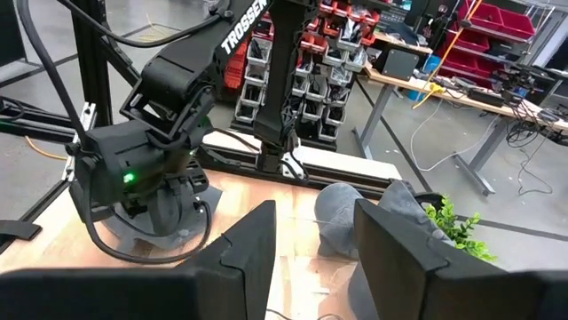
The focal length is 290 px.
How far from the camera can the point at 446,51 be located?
4.393 metres

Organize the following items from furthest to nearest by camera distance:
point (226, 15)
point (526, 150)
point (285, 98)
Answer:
point (526, 150) → point (285, 98) → point (226, 15)

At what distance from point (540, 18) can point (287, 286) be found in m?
6.290

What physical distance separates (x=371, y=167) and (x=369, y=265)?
2.503ft

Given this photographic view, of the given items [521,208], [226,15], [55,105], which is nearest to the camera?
[226,15]

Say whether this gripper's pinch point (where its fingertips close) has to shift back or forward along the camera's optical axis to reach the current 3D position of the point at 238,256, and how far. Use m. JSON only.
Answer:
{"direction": "back", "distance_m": 0.046}

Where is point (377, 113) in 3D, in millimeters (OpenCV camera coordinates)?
(858, -457, 2652)

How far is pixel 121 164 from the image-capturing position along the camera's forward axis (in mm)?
264

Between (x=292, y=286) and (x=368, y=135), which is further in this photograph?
(x=368, y=135)

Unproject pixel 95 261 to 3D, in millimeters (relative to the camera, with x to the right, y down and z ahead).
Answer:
(-275, 144, 411)

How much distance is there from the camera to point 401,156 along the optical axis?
2899 mm

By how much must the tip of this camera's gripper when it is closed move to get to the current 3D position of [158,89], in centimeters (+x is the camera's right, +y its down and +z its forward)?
(-14.3, -9.5, 18.9)

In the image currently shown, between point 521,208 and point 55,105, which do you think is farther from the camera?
point 521,208

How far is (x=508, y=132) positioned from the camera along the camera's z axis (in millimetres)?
2578

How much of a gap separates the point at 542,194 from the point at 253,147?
139.30 inches

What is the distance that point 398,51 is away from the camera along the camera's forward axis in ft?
6.868

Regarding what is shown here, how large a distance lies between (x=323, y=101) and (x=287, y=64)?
185.2cm

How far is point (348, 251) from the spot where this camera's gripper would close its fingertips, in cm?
43.7

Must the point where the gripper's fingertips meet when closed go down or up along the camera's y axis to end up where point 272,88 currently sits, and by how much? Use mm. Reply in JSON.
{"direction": "up", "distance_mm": 156}

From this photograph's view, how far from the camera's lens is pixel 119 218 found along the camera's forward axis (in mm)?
357

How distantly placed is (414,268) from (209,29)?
0.332m

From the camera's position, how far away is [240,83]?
2.712m

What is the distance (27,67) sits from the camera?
2.462 meters

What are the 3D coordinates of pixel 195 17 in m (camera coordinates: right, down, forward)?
(-1.598, -2.591, 5.076)

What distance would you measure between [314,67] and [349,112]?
1.383 meters

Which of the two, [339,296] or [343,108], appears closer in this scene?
[339,296]

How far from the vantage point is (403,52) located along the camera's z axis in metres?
2.100
